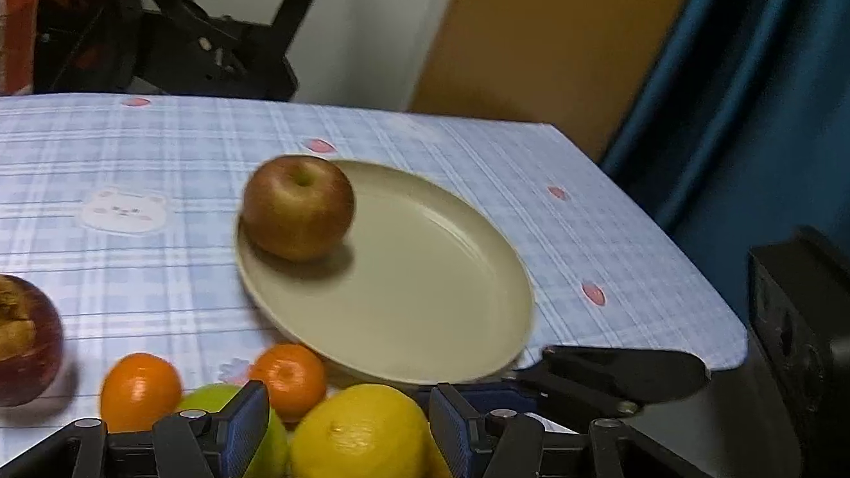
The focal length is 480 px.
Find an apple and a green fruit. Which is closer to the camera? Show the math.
Apple: pixel (298, 206), depth ~ 25.0 cm
Green fruit: pixel (273, 454), depth ~ 16.9 cm
Compare the depths: 16.9 < 25.0
Closer: green fruit
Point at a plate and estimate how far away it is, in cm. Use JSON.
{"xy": [453, 307], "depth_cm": 29.8}
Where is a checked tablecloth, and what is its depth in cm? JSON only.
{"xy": [99, 153], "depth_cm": 32.0}
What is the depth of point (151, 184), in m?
0.31
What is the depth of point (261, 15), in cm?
114.3
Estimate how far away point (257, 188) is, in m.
0.26
